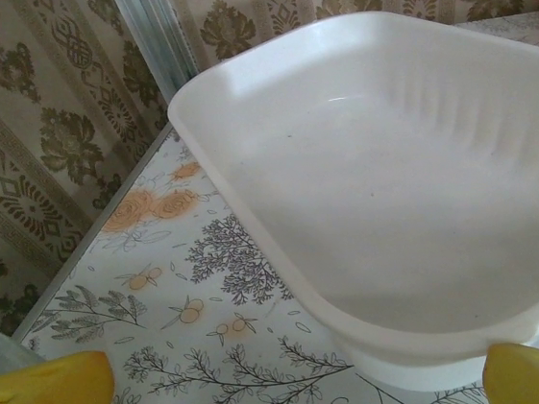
Is the tool tip left of the white container near (403, 161)?
yep
Robot, how far up or down in your own frame do you need to shift to line up with the white container near (403, 161)? Tell me briefly.
Should be 0.6 centimeters up.
The white container near (403, 161) — how far ahead of the fingertips along the approach axis? Tell me briefly.
16.9 centimeters ahead.
